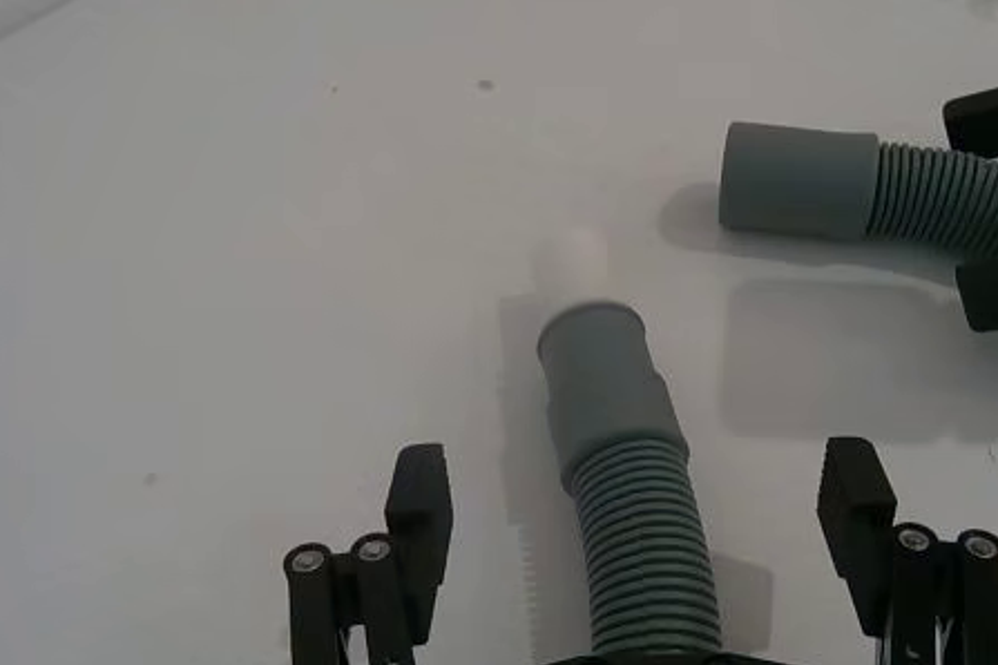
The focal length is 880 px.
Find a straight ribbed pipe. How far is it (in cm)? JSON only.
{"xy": [619, 478], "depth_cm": 15.4}
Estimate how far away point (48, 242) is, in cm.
19.3
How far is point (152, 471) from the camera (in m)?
0.158
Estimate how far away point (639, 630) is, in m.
0.142
